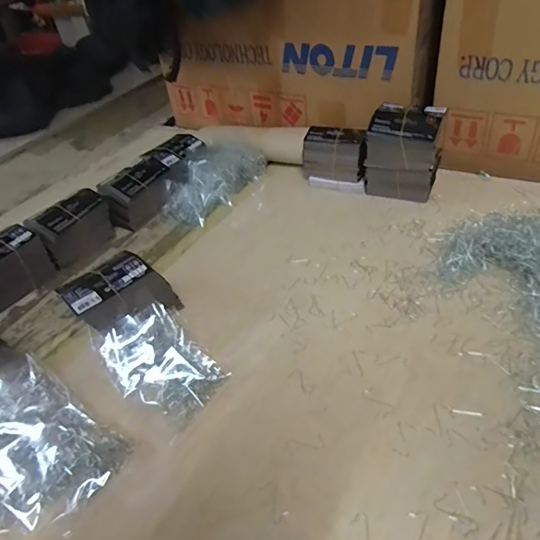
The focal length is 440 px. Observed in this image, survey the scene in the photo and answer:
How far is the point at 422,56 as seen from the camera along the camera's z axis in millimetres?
692

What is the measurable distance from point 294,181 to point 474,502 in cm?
57.4

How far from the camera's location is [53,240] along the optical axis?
638mm

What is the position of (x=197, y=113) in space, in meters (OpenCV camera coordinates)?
(-0.170, -0.368, 1.037)

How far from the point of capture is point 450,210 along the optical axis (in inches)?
26.58

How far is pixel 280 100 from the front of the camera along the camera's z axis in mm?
855

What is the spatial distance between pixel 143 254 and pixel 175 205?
0.385 feet

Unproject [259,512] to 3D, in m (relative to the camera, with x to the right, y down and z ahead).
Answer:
(-0.008, 0.207, 0.380)

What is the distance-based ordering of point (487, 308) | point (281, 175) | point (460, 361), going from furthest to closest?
point (281, 175), point (487, 308), point (460, 361)

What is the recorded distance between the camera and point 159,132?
1.061 metres

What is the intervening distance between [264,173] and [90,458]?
555mm

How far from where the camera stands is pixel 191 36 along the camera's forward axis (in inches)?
32.81

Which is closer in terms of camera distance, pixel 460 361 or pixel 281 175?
pixel 460 361

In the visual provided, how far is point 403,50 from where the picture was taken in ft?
2.279

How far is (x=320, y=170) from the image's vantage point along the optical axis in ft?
2.466

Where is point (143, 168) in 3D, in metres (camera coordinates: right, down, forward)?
(-0.211, -0.171, 0.741)

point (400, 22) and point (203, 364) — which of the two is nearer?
point (203, 364)

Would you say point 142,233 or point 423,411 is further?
point 142,233

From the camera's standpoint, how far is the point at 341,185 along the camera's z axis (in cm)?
74.7

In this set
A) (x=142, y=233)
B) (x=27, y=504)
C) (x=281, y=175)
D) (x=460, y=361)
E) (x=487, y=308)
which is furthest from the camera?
(x=281, y=175)

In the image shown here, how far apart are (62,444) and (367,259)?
419 millimetres

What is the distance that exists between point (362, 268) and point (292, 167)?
32.5 cm

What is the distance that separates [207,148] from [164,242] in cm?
20.8
